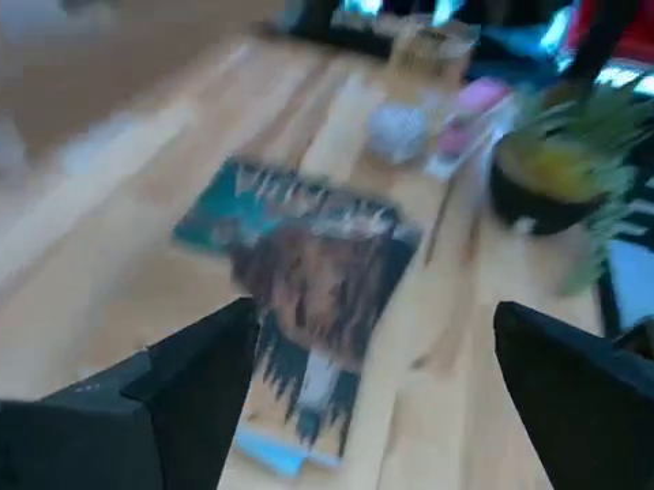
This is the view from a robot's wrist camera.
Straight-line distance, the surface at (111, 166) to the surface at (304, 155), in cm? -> 18.8cm
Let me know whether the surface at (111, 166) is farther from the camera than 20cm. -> yes
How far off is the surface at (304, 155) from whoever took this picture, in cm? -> 46.5cm
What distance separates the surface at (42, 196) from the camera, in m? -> 0.383m
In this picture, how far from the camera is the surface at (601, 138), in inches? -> 14.4in
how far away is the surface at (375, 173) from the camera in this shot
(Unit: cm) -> 45.4cm
